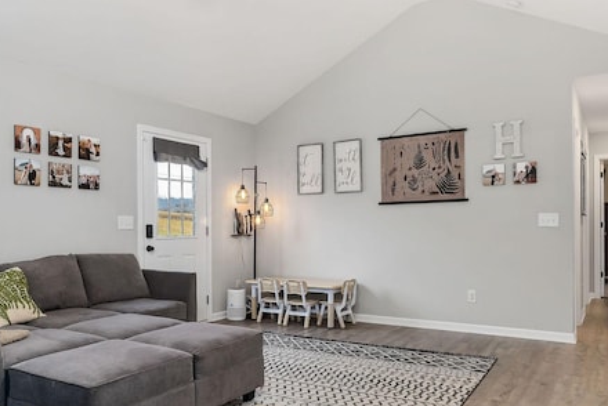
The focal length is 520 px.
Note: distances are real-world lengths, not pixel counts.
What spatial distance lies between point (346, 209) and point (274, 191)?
1025 millimetres

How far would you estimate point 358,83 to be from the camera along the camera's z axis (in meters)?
5.89

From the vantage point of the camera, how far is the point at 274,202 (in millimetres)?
6446

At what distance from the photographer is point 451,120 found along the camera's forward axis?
209 inches

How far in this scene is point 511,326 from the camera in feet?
16.1

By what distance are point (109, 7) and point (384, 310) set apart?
3.90 meters

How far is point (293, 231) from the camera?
6279 mm

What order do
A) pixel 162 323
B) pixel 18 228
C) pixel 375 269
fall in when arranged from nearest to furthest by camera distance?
1. pixel 162 323
2. pixel 18 228
3. pixel 375 269

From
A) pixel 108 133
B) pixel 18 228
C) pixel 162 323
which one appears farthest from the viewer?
pixel 108 133

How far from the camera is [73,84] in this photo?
451cm

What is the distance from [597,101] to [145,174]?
475 cm

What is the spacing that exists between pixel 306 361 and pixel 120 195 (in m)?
2.34

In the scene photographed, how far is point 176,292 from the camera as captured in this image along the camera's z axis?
4479 mm

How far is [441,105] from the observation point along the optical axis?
537 centimetres

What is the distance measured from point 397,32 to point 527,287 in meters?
2.95

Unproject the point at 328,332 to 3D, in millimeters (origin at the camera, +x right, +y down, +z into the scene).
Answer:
(247, 1317, 5215)

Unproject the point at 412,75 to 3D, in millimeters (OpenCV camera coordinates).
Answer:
(1144, -1342, 5540)

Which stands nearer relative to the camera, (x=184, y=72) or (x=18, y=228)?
(x=18, y=228)

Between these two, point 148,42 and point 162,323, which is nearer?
point 162,323

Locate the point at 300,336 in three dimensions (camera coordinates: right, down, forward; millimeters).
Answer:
(-33, 1302, 4991)

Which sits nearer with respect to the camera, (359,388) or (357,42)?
(359,388)

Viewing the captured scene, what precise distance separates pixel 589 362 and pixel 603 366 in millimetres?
123

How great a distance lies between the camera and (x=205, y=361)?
2.75 metres
